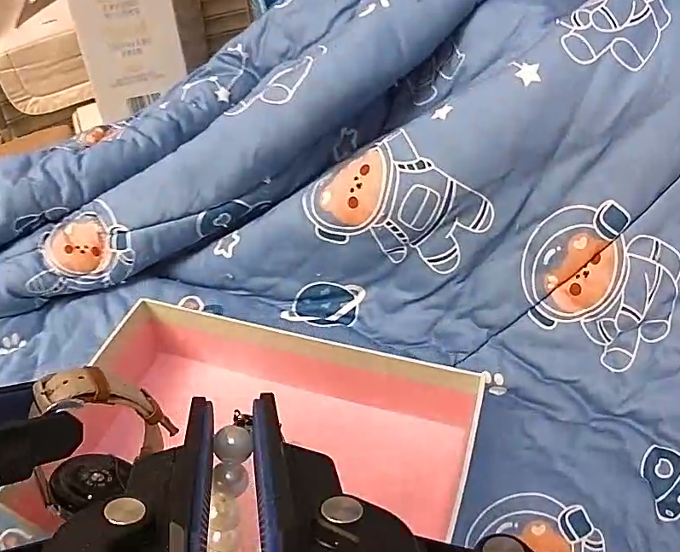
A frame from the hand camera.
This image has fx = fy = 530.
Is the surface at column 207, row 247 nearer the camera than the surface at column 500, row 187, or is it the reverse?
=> The surface at column 500, row 187 is closer.
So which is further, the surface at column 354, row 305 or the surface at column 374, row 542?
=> The surface at column 354, row 305 is further away.
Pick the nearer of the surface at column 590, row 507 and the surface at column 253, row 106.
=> It's the surface at column 590, row 507.
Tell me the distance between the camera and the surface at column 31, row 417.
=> 15.2 centimetres.
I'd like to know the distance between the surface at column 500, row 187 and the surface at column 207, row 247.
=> 20.2 centimetres
